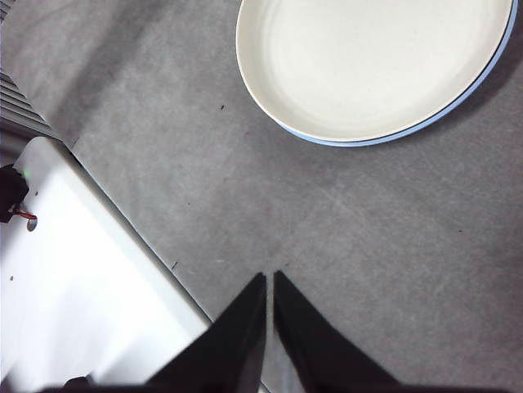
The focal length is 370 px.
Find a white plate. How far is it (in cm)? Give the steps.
Location: (347, 73)
Opposite edges: (241, 72), (488, 72)
Apparent size = 488 - 241 = 247 px
True size ≈ 18.5 cm
Depth = focal length * true size / apparent size = 370 * 18.5 / 247 = 27.7 cm
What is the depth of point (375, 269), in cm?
26.5
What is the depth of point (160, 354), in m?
0.33
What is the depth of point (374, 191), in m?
0.28
